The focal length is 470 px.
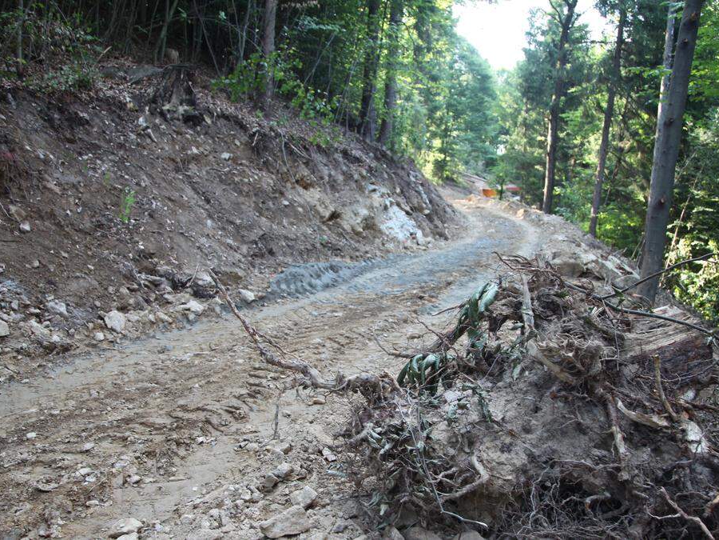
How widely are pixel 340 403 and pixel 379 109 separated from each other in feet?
48.0

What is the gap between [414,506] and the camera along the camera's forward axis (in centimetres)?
244

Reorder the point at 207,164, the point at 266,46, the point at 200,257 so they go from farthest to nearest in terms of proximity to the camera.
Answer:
the point at 266,46 > the point at 207,164 > the point at 200,257

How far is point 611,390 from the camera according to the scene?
8.63 feet

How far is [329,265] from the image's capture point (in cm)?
854

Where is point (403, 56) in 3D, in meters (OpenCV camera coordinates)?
(1.43, -7.05, 15.44)

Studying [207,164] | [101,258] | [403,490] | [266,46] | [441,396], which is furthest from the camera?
[266,46]

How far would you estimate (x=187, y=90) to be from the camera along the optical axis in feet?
29.7

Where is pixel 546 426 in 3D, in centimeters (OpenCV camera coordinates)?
(103, 86, 259)

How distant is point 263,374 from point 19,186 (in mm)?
3952

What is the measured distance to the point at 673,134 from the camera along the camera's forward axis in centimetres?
656

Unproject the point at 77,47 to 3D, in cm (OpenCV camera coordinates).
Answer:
(-486, -382, 791)

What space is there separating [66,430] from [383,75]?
1429 centimetres

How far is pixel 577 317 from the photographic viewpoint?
3013 millimetres

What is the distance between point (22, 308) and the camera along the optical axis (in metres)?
4.75

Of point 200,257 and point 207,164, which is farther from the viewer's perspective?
point 207,164

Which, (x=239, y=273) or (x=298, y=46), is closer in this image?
(x=239, y=273)

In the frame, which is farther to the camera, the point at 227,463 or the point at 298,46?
the point at 298,46

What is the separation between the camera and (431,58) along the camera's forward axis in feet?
63.2

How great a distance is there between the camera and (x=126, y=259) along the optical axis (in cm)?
600

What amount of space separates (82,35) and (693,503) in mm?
9068

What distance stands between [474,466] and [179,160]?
7447 millimetres

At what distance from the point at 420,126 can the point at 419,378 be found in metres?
23.9
